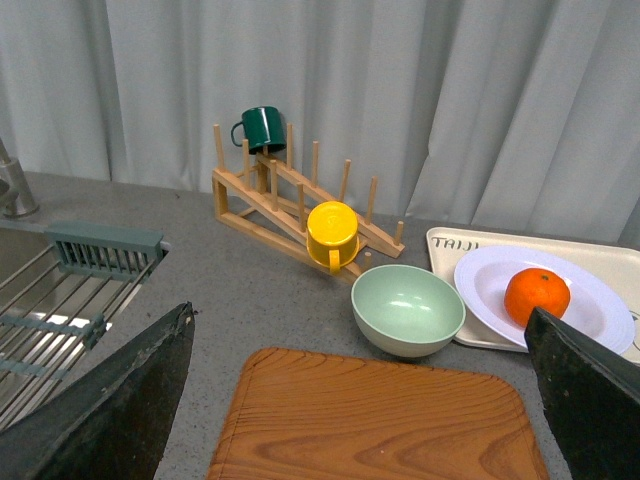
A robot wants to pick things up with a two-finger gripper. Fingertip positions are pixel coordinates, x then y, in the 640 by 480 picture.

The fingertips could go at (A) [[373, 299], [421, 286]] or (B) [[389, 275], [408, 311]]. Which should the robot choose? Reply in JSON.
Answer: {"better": "B", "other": "slips"}

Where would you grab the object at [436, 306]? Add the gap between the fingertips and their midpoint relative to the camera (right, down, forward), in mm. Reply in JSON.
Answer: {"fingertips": [[336, 318], [398, 318]], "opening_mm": 77, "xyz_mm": [59, 89, 492]}

